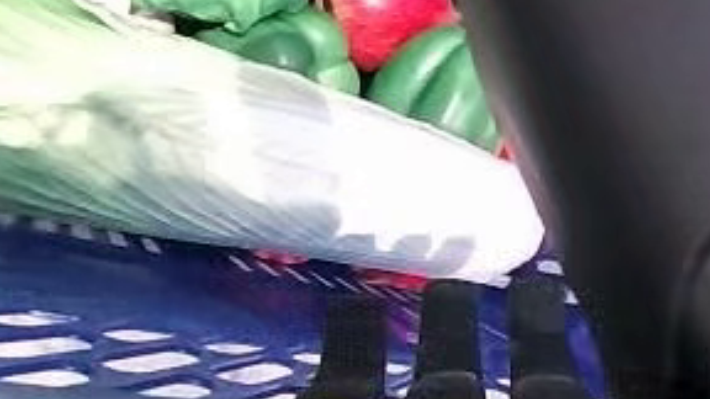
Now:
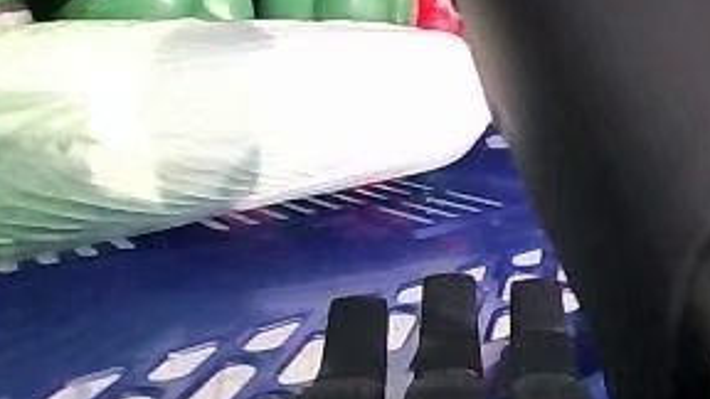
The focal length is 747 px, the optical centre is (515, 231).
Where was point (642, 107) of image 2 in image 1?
on the gripper
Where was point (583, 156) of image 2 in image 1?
on the gripper
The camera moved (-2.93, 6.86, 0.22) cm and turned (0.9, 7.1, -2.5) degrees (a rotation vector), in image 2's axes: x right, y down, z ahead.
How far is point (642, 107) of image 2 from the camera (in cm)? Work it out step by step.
Same point in image 1: it moves with the camera, so can't triangulate
Depth by eye ≈ 6.1 cm
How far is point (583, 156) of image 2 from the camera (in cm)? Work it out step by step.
Same point in image 1: it moves with the camera, so can't triangulate
Depth by eye ≈ 6.5 cm
